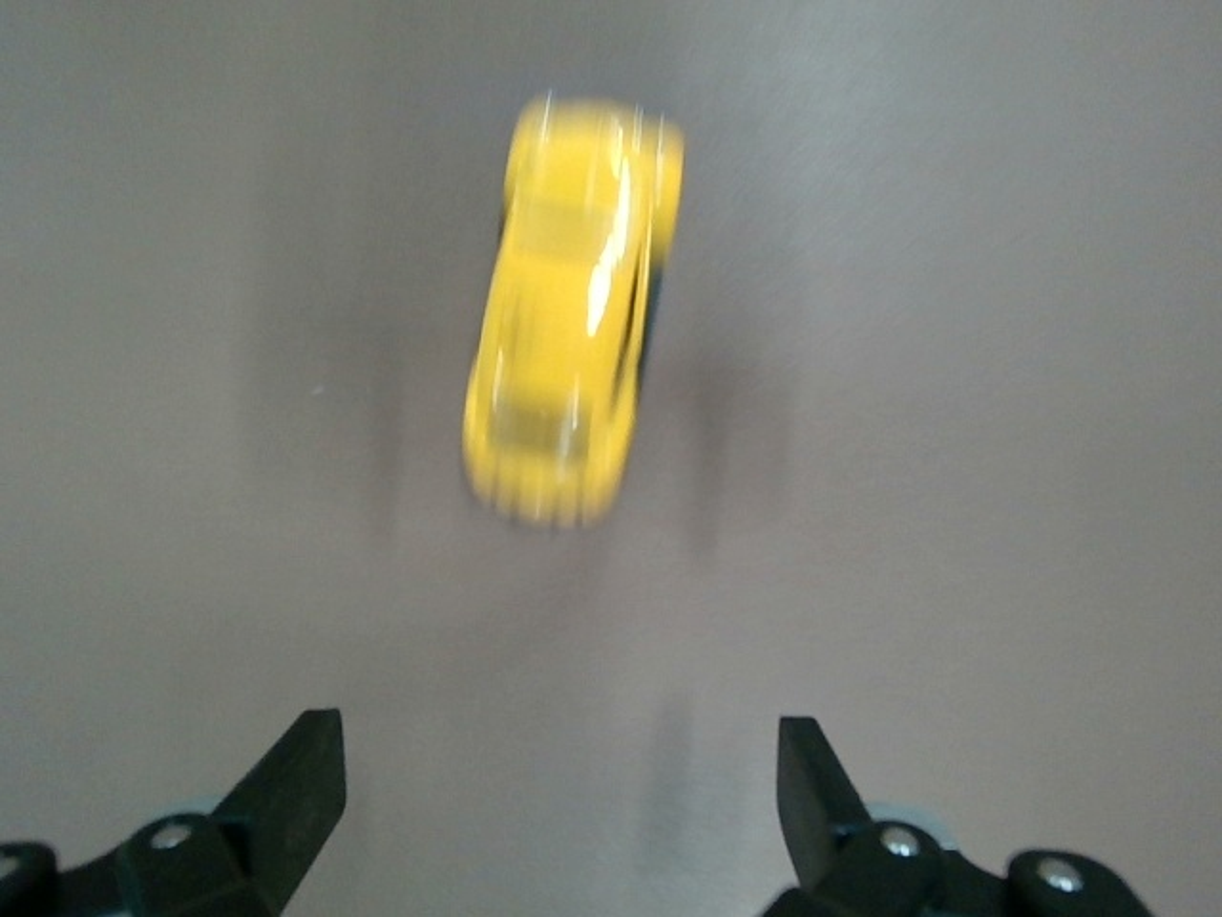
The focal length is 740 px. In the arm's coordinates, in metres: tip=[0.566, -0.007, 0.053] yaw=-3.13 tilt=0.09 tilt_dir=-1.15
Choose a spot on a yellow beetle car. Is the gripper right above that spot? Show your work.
Yellow beetle car: at (568, 310)
Going straight down, the gripper lands at: (583, 658)
Offset right in the image ≈ 0.003 m
Offset up in the image ≈ 0.092 m
Image right, in the arm's axes = (cos(yaw), sin(yaw)) = (cos(-3.13), sin(-3.13)) = (-1.000, -0.012)
Image up, in the arm's axes = (-sin(yaw), cos(yaw)) = (0.012, -1.000)
Move = offset right · image right + offset up · image up = 0.003 · (-1.000, -0.012) + 0.092 · (0.012, -1.000) = (-0.002, -0.092) m
New position = tip + move = (0.566, -0.007) + (-0.002, -0.092) = (0.564, -0.099) m
Distance to move = √((-0.002)² + (-0.092)²) = 0.092 m
Lined up (within 0.02 m)? 0.092 ≥ 0.02, so no
